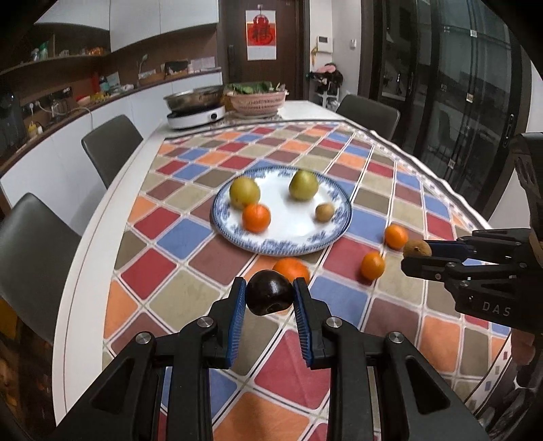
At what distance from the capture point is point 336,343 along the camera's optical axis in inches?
2.65

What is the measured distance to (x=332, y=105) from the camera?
1.829m

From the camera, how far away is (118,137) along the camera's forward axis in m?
0.664

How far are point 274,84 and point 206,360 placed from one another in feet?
8.527

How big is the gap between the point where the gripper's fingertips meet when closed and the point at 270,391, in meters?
0.113

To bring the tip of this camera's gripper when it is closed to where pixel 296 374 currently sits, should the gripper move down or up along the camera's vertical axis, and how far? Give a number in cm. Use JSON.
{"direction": "down", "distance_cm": 9.9}

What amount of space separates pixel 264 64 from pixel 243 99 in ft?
5.835

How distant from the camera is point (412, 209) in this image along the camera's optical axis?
33.0 cm

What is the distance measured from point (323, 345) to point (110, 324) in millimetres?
256

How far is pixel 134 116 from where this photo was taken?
1419 millimetres

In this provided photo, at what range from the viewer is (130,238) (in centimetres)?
28.8

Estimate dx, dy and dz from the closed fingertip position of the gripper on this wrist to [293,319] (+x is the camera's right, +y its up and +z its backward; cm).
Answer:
(2.6, -5.8, -7.2)

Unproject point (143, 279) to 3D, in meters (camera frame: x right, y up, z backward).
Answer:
(-0.167, -0.064, -0.237)

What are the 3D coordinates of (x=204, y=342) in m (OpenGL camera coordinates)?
(-0.026, -0.044, -0.071)

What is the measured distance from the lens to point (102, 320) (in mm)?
185

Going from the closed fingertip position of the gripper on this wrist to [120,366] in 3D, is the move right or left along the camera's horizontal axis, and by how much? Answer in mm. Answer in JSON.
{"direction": "left", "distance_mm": 52}

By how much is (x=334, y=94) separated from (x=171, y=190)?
2165 millimetres

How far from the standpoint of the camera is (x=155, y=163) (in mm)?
492

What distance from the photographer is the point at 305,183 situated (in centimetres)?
31.3

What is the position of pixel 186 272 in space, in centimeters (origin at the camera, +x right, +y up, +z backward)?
(-10.5, -5.3, -24.6)

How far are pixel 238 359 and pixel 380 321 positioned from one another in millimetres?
156

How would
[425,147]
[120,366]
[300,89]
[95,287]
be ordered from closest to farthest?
[120,366] < [95,287] < [425,147] < [300,89]

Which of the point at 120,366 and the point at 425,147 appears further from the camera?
the point at 425,147

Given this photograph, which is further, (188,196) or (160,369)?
(188,196)

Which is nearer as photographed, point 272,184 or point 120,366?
point 120,366

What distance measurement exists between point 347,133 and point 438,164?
3.444 ft

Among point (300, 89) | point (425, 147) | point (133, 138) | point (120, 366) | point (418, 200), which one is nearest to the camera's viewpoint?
point (120, 366)
